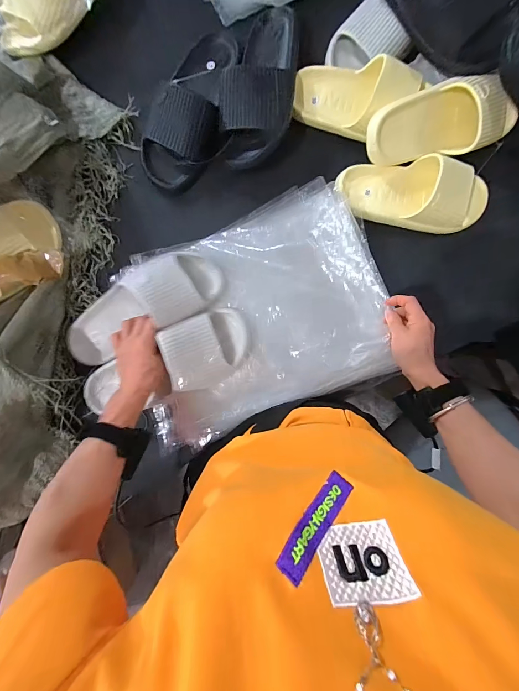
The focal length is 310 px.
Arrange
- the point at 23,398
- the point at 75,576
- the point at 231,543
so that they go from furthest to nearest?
the point at 23,398 > the point at 75,576 > the point at 231,543

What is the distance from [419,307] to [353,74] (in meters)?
0.406

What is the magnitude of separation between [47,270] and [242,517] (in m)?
0.488

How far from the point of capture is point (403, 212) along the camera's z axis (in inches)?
20.31

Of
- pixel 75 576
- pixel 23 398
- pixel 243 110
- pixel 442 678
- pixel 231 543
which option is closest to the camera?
pixel 442 678

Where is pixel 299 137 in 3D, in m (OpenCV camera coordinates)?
(0.069, -0.358, 0.532)

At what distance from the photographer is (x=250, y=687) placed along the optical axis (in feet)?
0.403

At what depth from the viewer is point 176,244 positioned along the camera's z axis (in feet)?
1.690

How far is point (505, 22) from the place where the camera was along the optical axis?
41.9 cm

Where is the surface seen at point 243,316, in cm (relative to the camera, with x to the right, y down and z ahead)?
(-2.6, -4.7, 50.4)

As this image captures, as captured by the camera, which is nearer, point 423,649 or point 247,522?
point 423,649

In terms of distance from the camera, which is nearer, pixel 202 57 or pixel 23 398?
pixel 23 398

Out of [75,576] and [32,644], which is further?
[75,576]

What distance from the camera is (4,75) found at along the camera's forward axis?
0.416 meters

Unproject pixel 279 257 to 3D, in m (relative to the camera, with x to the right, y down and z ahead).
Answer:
(0.033, -0.144, 0.504)

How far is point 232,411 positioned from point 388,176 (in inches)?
18.55

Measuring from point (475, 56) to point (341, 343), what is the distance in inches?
18.07

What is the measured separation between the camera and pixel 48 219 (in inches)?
19.39

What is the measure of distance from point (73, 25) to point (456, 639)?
82.2 centimetres

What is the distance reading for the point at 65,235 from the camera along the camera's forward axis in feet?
1.671

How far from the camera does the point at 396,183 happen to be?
52.2cm

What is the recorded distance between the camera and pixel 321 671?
0.406ft

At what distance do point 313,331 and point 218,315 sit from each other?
158mm
